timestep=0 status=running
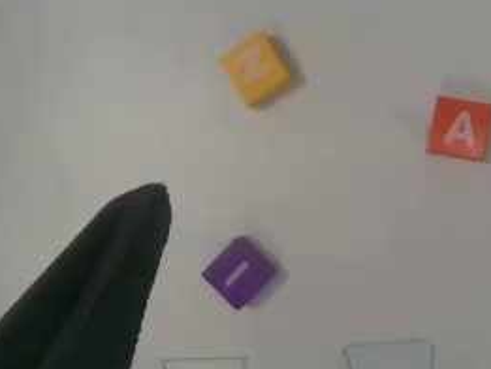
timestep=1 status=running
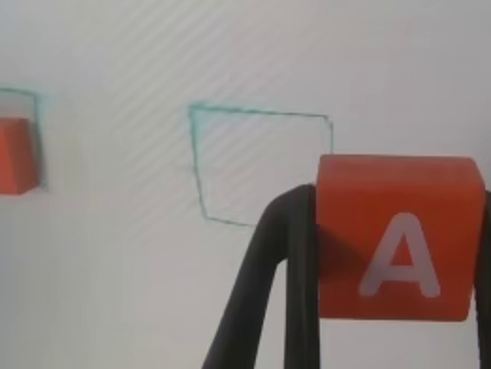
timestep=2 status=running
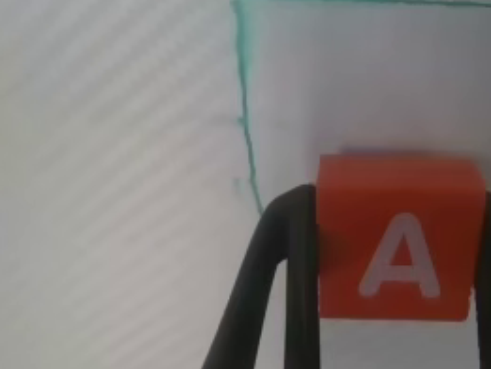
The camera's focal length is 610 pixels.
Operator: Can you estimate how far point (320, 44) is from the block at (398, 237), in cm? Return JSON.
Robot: {"estimate_cm": 3.9}
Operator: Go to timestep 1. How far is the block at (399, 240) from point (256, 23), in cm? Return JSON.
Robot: {"estimate_cm": 14.6}
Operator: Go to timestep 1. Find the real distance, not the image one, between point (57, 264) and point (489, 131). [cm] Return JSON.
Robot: {"estimate_cm": 19.8}
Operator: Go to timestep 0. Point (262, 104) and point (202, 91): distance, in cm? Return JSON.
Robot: {"estimate_cm": 3.6}
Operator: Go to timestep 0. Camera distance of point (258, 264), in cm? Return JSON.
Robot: {"estimate_cm": 33.9}
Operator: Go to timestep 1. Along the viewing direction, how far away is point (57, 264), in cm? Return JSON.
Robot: {"estimate_cm": 29.2}
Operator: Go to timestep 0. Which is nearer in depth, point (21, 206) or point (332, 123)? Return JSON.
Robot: {"estimate": "point (332, 123)"}
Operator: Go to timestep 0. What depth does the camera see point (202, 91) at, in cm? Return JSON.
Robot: {"estimate_cm": 36.4}
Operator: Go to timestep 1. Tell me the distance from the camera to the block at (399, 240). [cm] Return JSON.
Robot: {"estimate_cm": 10.7}
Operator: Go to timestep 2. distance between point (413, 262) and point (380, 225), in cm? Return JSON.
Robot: {"estimate_cm": 1.0}
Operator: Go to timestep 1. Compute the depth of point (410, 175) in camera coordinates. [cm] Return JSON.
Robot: {"estimate_cm": 10.7}
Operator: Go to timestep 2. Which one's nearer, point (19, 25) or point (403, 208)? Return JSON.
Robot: {"estimate": "point (403, 208)"}
